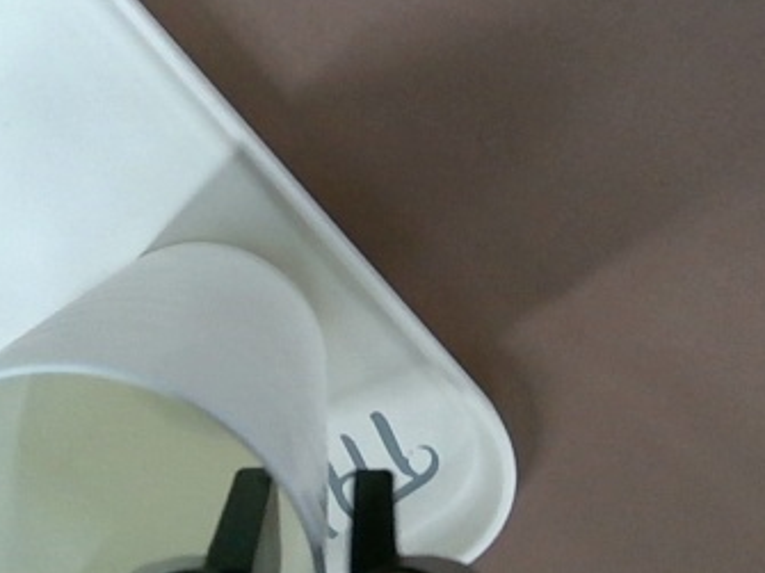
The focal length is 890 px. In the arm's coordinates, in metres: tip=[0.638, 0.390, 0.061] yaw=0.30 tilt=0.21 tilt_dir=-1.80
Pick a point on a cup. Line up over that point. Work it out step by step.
Cup: at (69, 471)
Spot straight below the gripper: (312, 516)
Error right in the image ≈ -0.057 m
Error up in the image ≈ -0.009 m (measured parallel to the ground, though from here the point appears above the landing spot)
Image right, in the arm's axes = (cos(yaw), sin(yaw)) = (cos(0.30), sin(0.30)) = (0.955, 0.296)
Image up, in the arm's axes = (-sin(yaw), cos(yaw)) = (-0.296, 0.955)
Move = error right × image right + error up × image up = -0.057 × (0.955, 0.296) + (-0.009) × (-0.296, 0.955) = (-0.052, -0.025) m
New position = tip + move = (0.638, 0.390) + (-0.052, -0.025) = (0.586, 0.365) m
Distance to move = √((-0.052)² + (-0.025)²) = 0.058 m
Lined up to begin with (within 0.02 m)? 0.058 ≥ 0.02, so no
